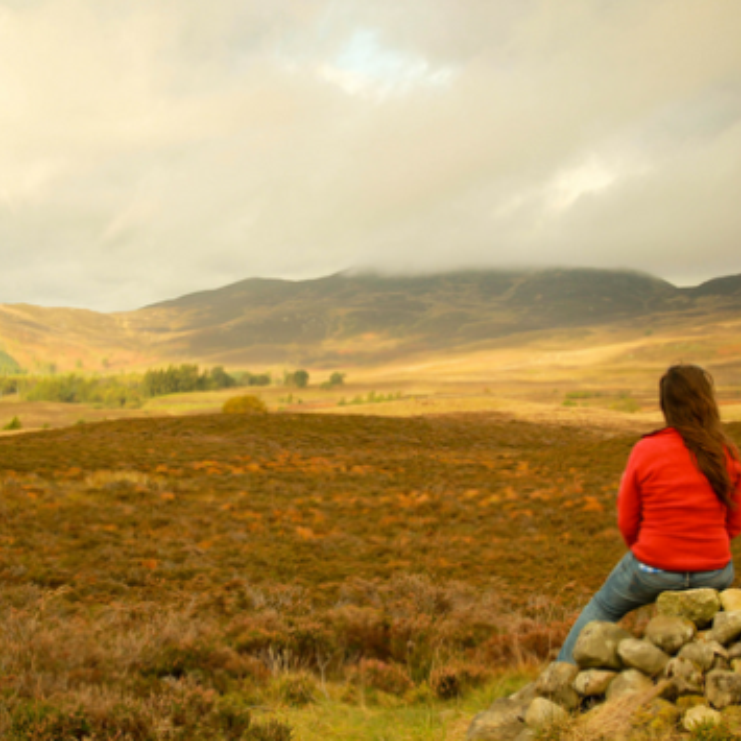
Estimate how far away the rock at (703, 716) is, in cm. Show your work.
Edges: (681, 723), (721, 713)
Real span ≈ 24.5 cm
Apparent span = √((721 - 681)² + (723 - 713)²) = 41 px
Focal length ≈ 590 px
Distance = focal length × real span / apparent span = 590 × 24.5 / 41 = 352.6 cm
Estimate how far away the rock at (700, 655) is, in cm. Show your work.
Edges: (680, 648), (714, 667)
Real span ≈ 25.6 cm
Apparent span = √((714 - 680)² + (667 - 648)²) = 39 px
Distance = focal length × real span / apparent span = 590 × 25.6 / 39 = 387.3 cm
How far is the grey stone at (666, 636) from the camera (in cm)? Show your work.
Edges: (644, 631), (695, 631)
Real span ≈ 35.5 cm
Apparent span = 695 - 644 = 51 px
Distance = focal length × real span / apparent span = 590 × 35.5 / 51 = 410.7 cm
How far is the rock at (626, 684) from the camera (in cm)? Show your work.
Edges: (604, 693), (653, 682)
Real span ≈ 33.8 cm
Apparent span = √((653 - 604)² + (693 - 682)²) = 50 px
Distance = focal length × real span / apparent span = 590 × 33.8 / 50 = 398.8 cm
